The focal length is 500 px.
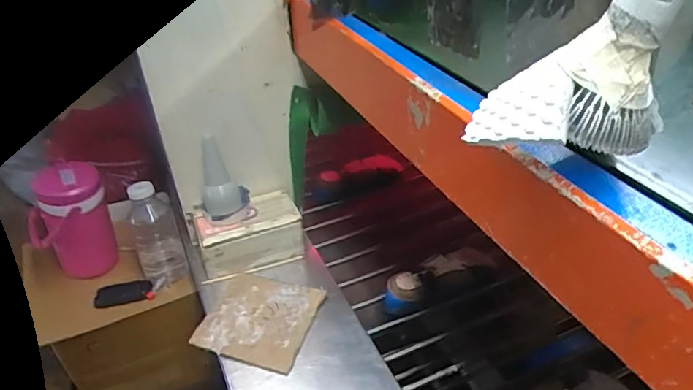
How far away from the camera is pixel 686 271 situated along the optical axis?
0.295m

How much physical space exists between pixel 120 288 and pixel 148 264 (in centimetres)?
7.2

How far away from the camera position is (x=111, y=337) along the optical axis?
1.005m

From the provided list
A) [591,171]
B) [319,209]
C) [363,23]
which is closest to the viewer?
[591,171]

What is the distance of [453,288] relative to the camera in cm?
97.0

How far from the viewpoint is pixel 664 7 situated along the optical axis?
29.4cm

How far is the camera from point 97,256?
3.768ft

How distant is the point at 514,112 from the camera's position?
34.5 centimetres

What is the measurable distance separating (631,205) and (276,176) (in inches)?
33.63

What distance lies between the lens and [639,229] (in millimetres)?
326

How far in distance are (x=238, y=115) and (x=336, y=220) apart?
0.349m

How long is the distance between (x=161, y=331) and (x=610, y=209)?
89.4 centimetres

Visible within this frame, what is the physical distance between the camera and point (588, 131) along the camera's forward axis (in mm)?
322

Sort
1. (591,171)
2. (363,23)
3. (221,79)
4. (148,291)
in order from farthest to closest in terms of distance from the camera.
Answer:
(148,291)
(221,79)
(363,23)
(591,171)

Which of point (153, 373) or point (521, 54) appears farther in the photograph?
point (153, 373)

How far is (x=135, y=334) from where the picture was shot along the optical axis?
39.56 inches

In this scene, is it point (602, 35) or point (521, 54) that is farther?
point (521, 54)

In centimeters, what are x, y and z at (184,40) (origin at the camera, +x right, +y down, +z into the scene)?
(-24.6, -23.5, 76.5)

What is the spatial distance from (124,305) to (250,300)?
1.021 feet

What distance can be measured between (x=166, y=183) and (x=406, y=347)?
2.069 feet

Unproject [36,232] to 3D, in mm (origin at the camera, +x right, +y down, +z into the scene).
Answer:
(-667, 81, 1083)

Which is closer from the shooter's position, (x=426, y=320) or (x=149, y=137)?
(x=426, y=320)

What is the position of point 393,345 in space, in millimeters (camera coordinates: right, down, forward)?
(89, 283, 943)
